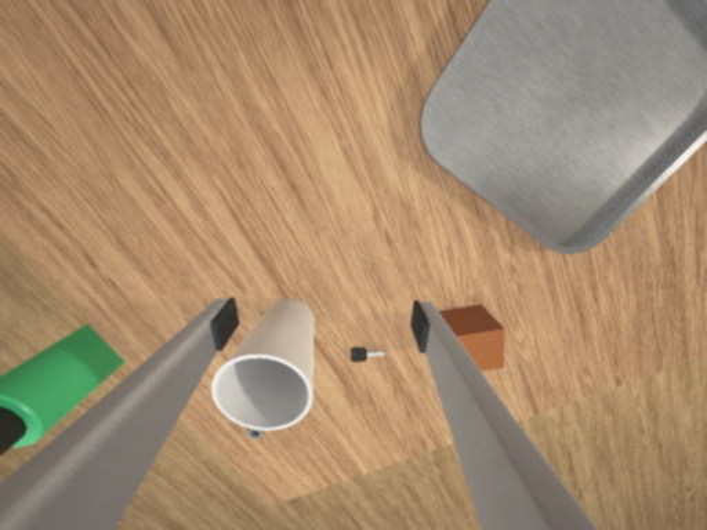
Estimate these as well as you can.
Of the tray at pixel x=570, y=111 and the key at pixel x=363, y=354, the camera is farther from the key.
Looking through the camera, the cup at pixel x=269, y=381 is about twenty-five centimetres away.
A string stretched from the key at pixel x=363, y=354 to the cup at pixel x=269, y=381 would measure eleven centimetres.
